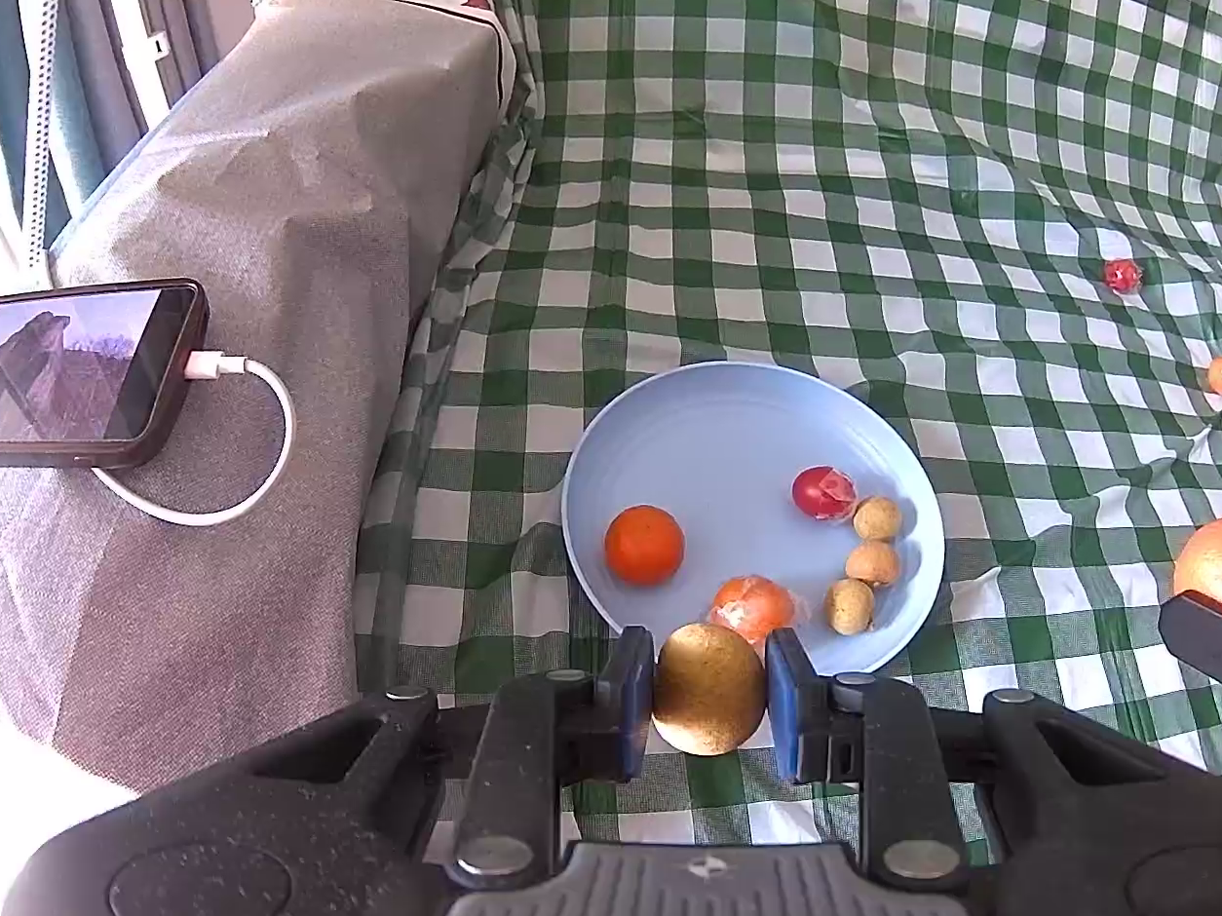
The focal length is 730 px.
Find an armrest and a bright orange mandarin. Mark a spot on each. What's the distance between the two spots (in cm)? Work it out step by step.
Armrest: pixel (277, 208), depth: about 26.0 cm
Bright orange mandarin: pixel (643, 543), depth: about 32.9 cm
Offset across the image: about 21.6 cm
Depth offset = 32.9 - 26.0 = 6.9 cm
Total distance = sqrt(offset across the image^2 + depth offset^2) = sqrt(21.6^2 + 6.9^2) = 22.7 cm
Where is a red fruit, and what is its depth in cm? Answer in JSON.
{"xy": [821, 490], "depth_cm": 36.7}
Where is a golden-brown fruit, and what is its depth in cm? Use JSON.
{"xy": [709, 685], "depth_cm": 12.8}
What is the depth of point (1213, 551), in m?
0.153
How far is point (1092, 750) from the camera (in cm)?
7.9
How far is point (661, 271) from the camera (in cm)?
47.9
